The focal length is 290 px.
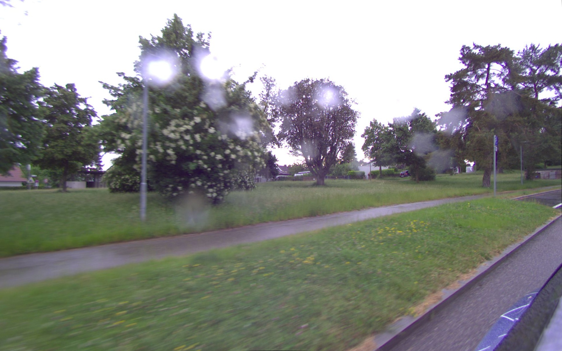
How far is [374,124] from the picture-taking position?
48216 millimetres

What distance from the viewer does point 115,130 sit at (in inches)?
488

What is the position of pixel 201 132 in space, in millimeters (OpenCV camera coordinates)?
(-2454, -1228, 9398)

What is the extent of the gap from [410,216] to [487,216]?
7.49ft

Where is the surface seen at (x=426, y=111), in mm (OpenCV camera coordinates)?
(18785, -7386, 36589)

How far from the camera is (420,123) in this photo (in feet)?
117

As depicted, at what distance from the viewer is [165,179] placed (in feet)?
30.7

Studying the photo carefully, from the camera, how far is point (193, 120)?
9088mm

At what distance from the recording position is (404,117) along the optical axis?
125ft

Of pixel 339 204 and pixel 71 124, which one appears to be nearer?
pixel 339 204

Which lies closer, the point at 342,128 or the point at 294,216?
the point at 294,216

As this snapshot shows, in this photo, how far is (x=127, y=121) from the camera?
9.73 meters

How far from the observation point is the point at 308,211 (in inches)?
390

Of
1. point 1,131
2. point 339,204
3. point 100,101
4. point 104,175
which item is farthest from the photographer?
point 104,175

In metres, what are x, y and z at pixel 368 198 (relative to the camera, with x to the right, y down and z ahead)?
(4.07, 1.11, 12.90)

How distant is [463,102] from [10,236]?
1338 inches

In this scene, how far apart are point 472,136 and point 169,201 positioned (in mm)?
27534

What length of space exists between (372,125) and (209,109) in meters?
43.2

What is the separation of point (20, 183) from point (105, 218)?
227 ft

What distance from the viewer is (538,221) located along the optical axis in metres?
7.75

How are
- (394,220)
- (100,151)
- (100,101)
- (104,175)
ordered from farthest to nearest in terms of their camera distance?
(104,175) → (100,101) → (100,151) → (394,220)

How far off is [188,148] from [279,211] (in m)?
3.34

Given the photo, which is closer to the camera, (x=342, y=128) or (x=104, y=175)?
(x=104, y=175)
